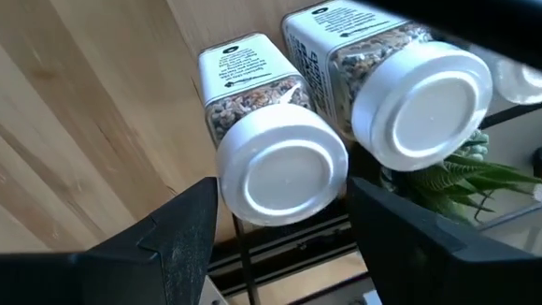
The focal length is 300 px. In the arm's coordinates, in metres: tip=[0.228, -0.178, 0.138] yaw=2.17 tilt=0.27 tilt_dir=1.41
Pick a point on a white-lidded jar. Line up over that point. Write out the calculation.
White-lidded jar: pixel (272, 170)
Spot straight below the gripper: (282, 189)
Offset right in the picture ≈ -0.004 m
Offset up in the picture ≈ 0.009 m
Picture right, in the arm's axes = (cos(yaw), sin(yaw)) = (cos(2.17), sin(2.17)) = (-0.564, 0.826)
Picture up, in the arm's axes = (-sin(yaw), cos(yaw)) = (-0.826, -0.564)
Move = offset right × picture right + offset up × picture up = -0.004 × (-0.564, 0.826) + 0.009 × (-0.826, -0.564) = (-0.005, -0.008) m
New position = tip + move = (0.228, -0.178) + (-0.005, -0.008) = (0.223, -0.186) m
Distance to move = √((-0.005)² + (-0.008)²) = 0.009 m
Lined up to begin with (within 0.02 m)? 0.009 < 0.02, so yes
